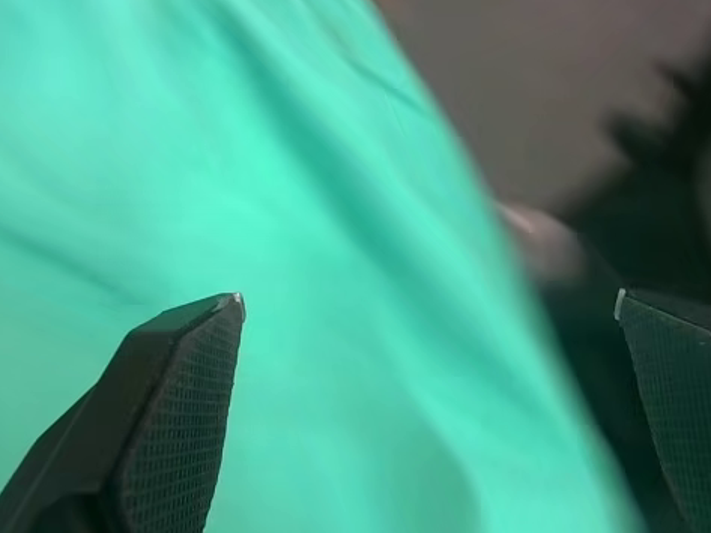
1. From where the camera is, is the spot at pixel column 44, row 246 the more distant one compared to the spot at pixel column 284, row 15?
A) Yes
B) No
B
2. What's the range from the camera to the spot at pixel column 357, row 203?
A) 11.1 inches
B) 7.6 inches
B
3. Give me the range from the camera to the spot at pixel column 56, row 48.
A) 20.3 inches
B) 12.6 inches
C) 7.9 inches
C
4. Along the viewing direction, how far away is the spot at pixel column 305, row 228?
A) 35.0 inches
B) 16.1 inches
C) 7.4 inches
D) 3.4 inches
C
5. How far does the camera sit from the spot at pixel column 280, row 27?
A) 2.4 inches
B) 9.1 inches
C) 4.7 inches
B
